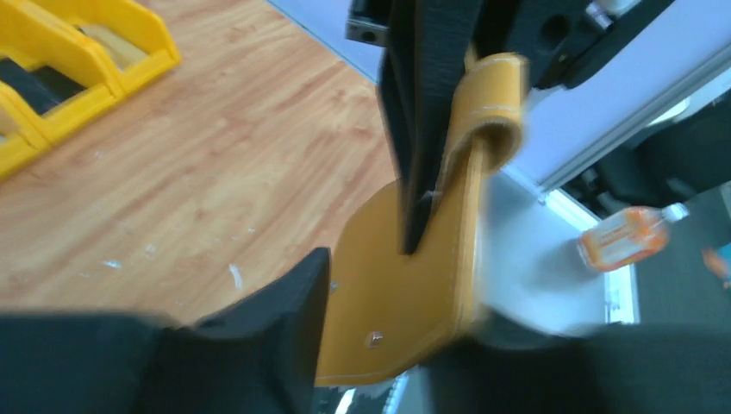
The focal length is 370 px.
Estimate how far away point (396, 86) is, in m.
0.152
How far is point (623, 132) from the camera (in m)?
0.766
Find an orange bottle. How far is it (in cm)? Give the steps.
Pixel: (630, 236)
Edge pixels: (623, 209), (645, 257)
Span in the image = √((645 - 623)² + (257 - 209)²) = 53 px
Actual span ≈ 10.8 cm
Depth = focal length · actual span / span in the image = 370 · 10.8 / 53 = 75.4 cm
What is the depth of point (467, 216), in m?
0.086
